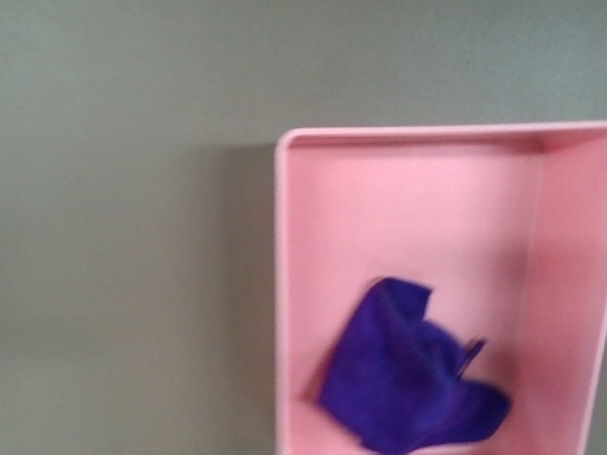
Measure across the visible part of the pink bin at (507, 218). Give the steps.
Physical size ≈ 24.5 cm
Edges: (276, 329), (606, 329)
Size in pixels = 606 - 276 = 330 px
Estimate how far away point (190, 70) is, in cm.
42.6
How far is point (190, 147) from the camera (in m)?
0.45
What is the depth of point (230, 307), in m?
0.49
